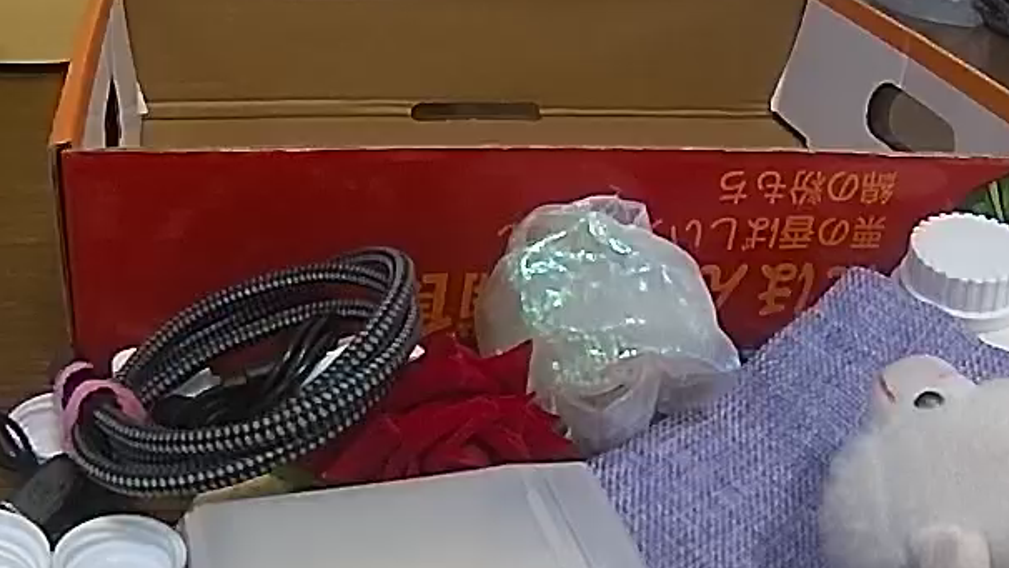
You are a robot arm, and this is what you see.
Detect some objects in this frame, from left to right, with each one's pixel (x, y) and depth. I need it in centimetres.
coiled black cable: [353, 318]; 30.2 cm
crumpled clear plastic bag: [623, 330]; 29.5 cm

